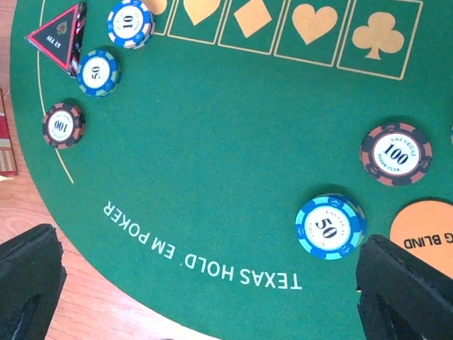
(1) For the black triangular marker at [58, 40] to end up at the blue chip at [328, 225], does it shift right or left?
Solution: right
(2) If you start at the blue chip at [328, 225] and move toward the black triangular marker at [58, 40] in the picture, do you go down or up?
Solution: up
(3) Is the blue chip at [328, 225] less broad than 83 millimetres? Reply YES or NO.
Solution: YES
